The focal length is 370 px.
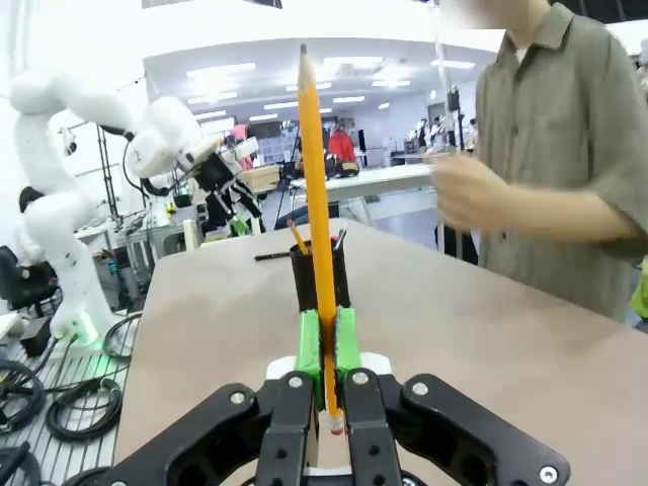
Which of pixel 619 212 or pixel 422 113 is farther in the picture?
pixel 422 113

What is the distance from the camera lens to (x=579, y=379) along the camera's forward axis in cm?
29.7

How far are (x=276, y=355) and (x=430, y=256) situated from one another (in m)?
0.405

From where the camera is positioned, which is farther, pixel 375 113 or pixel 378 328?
pixel 375 113

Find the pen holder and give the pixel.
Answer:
(340,281)

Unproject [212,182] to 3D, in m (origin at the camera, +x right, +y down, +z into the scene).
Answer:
(-0.226, -0.136, 0.705)

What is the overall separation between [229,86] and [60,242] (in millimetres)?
4618

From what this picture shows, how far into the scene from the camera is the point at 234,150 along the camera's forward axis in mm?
685

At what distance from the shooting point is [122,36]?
292.9 centimetres

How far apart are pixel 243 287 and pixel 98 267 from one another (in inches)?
101.29

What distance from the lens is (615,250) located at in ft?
1.338

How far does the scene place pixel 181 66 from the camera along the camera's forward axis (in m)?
3.920

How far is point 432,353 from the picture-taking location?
403 millimetres

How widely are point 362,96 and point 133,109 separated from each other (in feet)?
15.441

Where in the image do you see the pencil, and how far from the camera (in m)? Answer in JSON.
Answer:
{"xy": [316, 204], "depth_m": 0.122}

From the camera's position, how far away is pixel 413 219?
4504 mm

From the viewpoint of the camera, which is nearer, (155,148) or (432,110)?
(155,148)

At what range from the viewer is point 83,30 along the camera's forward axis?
2.585 m

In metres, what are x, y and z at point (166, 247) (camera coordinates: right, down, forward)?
(-1.087, -0.022, 2.364)
